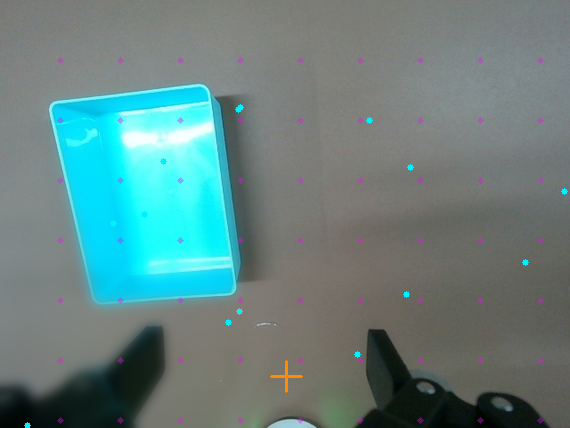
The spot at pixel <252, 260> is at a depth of 64.3 cm.
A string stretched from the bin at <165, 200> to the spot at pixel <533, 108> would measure 65.4 cm.
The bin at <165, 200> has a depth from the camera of 62.7 cm.
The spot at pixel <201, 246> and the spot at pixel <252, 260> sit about 9.8 cm from each other.
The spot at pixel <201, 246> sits 64.3 cm from the camera.
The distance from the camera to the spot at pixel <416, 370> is 67.8 cm.
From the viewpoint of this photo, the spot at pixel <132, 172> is 61.8 cm away.
